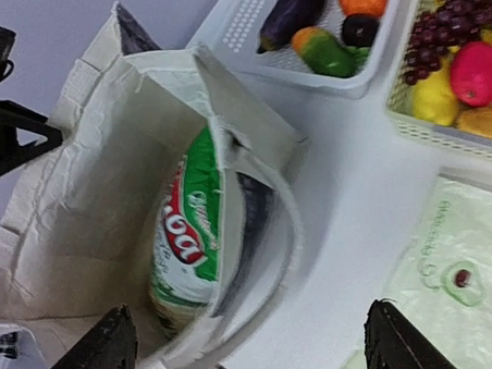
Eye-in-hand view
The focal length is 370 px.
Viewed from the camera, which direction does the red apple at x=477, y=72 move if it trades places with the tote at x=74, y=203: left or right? Left
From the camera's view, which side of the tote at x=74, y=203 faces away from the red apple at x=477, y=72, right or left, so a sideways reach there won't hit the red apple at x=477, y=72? Left
